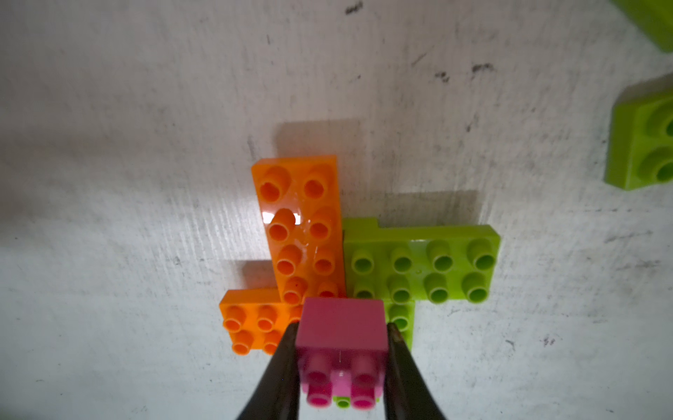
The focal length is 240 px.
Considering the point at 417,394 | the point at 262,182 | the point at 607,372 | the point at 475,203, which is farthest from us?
the point at 607,372

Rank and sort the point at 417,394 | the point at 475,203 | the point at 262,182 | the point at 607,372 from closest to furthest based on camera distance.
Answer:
the point at 417,394
the point at 262,182
the point at 475,203
the point at 607,372

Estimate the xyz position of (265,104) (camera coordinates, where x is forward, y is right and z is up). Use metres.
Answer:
(0.100, -0.031, 0.041)

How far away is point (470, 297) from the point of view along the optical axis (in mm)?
108

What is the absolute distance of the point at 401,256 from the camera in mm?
100

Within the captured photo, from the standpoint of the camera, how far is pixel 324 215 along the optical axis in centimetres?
9.4

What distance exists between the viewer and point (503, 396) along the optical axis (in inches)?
6.65

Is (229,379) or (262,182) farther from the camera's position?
(229,379)

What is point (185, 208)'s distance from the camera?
0.119 m

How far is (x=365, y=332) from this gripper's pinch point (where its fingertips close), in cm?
1.4

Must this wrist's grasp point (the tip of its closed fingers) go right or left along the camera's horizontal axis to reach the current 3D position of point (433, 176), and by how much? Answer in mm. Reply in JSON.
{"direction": "right", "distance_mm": 44}

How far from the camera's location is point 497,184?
4.37 inches

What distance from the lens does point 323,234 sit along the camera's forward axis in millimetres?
97

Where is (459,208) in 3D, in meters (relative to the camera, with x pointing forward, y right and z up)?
(0.116, 0.059, 0.000)

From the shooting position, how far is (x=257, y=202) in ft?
0.383

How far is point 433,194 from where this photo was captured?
0.114 meters

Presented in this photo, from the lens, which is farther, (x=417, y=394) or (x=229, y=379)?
(x=229, y=379)

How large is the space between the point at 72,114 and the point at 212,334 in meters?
0.129

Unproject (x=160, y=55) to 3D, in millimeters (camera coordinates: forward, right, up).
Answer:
(94, -71, 57)

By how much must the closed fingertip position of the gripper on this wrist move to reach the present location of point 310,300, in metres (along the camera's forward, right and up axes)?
(0.003, -0.012, 0.015)

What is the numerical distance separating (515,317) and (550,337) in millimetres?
30

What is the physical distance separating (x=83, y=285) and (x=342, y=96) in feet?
0.587

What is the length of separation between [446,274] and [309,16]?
4.46 inches

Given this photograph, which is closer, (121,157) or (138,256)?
(121,157)

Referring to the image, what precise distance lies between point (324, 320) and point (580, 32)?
0.140m

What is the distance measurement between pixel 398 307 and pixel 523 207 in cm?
7.6

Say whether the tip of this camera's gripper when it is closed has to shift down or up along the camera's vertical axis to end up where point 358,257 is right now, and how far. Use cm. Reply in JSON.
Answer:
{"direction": "up", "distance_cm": 3.1}
